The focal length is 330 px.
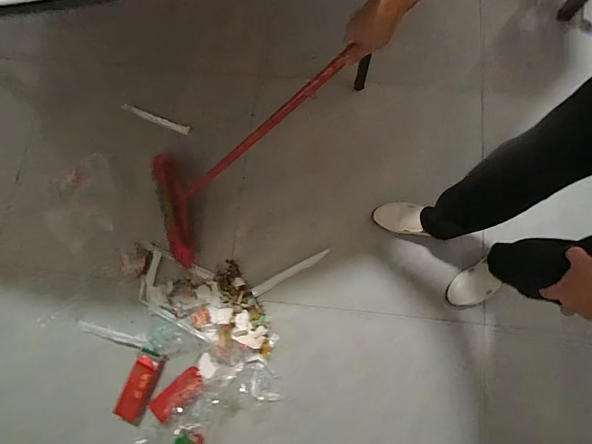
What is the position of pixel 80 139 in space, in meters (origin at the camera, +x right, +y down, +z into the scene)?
(-0.799, -0.308, 1.227)

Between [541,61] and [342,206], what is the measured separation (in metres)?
0.873

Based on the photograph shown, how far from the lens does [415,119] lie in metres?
1.291

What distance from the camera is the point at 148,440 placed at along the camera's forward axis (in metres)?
0.959

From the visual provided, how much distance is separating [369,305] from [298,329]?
0.772 feet

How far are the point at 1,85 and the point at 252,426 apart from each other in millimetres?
1400

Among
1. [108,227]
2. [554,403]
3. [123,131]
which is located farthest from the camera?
[554,403]

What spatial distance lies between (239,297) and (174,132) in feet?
2.096

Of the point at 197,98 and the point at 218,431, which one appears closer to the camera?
the point at 218,431

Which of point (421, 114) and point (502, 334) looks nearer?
point (502, 334)

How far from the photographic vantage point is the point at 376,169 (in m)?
1.296

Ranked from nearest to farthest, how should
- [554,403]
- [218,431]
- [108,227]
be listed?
[218,431] → [108,227] → [554,403]

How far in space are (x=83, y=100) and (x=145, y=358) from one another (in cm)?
92.2

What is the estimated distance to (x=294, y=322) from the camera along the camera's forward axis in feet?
3.392

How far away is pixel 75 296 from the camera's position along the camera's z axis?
1.030 m

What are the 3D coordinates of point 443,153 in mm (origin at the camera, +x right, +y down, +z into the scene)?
(566, -264, 1266)

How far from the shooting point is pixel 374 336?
1.022 m

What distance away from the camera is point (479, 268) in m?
0.962

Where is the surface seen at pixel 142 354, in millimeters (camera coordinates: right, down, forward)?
(-454, 392, 978)

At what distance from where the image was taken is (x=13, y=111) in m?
1.161

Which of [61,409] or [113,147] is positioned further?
[113,147]

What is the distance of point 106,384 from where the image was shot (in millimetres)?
1018

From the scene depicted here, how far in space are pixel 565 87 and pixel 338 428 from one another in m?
1.402
